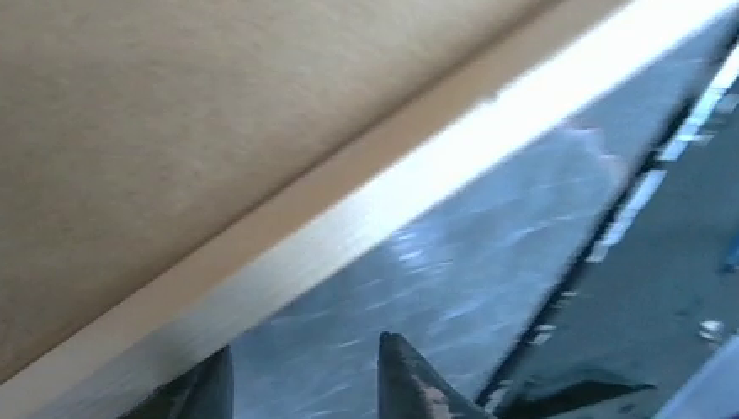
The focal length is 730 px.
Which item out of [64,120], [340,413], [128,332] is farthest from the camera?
[340,413]

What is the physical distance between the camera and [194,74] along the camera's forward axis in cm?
8.6

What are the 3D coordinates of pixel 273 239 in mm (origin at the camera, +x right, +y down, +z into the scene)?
(-15, 5, 109)

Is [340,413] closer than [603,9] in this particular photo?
No

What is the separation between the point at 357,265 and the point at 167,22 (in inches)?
3.00

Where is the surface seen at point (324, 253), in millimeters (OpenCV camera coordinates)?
(-8, 7, 118)

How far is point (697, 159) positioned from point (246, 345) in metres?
0.117

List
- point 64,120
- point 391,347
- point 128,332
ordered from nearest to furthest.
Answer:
point 64,120
point 128,332
point 391,347

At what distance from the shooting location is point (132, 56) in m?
0.080

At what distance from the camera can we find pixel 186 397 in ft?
0.335

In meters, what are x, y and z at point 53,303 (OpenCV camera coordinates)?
(-0.046, 0.014, 0.102)

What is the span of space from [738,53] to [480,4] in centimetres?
8.4

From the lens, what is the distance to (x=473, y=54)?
109 mm

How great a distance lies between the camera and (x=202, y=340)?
11.9cm

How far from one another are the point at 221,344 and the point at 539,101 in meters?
0.066

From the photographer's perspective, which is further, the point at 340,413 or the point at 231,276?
the point at 340,413

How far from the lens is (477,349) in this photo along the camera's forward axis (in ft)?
0.661

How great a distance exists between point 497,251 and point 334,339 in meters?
0.042

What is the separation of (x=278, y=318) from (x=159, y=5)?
8.2 cm

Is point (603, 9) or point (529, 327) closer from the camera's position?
point (603, 9)

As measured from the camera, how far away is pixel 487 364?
21.1 centimetres

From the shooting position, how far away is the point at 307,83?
0.096 metres

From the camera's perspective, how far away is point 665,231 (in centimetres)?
20.1
